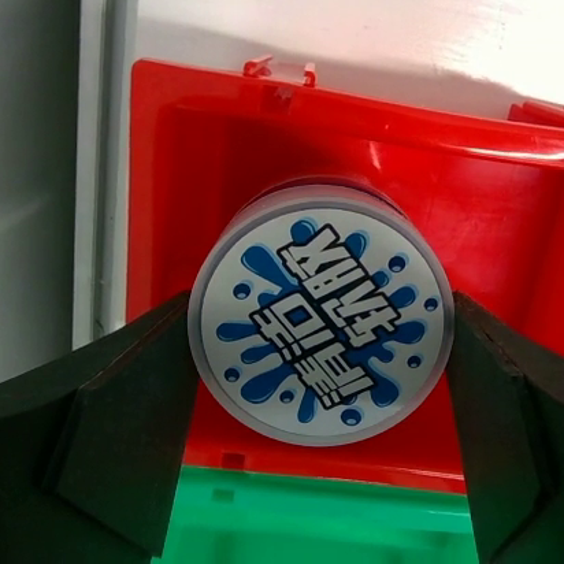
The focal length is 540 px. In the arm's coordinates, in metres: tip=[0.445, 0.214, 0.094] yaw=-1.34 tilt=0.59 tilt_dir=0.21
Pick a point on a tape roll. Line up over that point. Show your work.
Tape roll: at (319, 325)
Where the gripper would land: (320, 302)
Offset right in the image: about 0.001 m
Offset up in the image: about 0.004 m
Image right, in the arm's axes = (cos(yaw), sin(yaw)) = (cos(-1.34), sin(-1.34)) = (0.229, -0.973)
Image up, in the arm's axes = (-sin(yaw), cos(yaw)) = (0.973, 0.229)
Move = offset right * image right + offset up * image up = 0.001 * (0.229, -0.973) + 0.004 * (0.973, 0.229) = (0.004, 0.000) m
Target = tip + move = (0.445, 0.214) + (0.004, 0.000) = (0.449, 0.214) m
Length of the move = sqrt(0.004^2 + 0.000^2) = 0.004 m
Lined up to begin with (within 0.02 m)? 0.004 < 0.02, so yes
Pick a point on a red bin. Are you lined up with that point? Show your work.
Red bin: at (545, 222)
Where the gripper would land: (320, 302)
Offset right in the image: about 0.093 m
Offset up in the image: about 0.002 m
Image right, in the arm's axes = (cos(yaw), sin(yaw)) = (cos(-1.34), sin(-1.34)) = (0.229, -0.973)
Image up, in the arm's axes = (-sin(yaw), cos(yaw)) = (0.973, 0.229)
Move = offset right * image right + offset up * image up = 0.093 * (0.229, -0.973) + 0.002 * (0.973, 0.229) = (0.023, -0.090) m
Target = tip + move = (0.445, 0.214) + (0.023, -0.090) = (0.468, 0.124) m
Length of the move = sqrt(0.023^2 + (-0.090)^2) = 0.093 m
Lined up (within 0.02 m)? 0.093 >= 0.02, so no
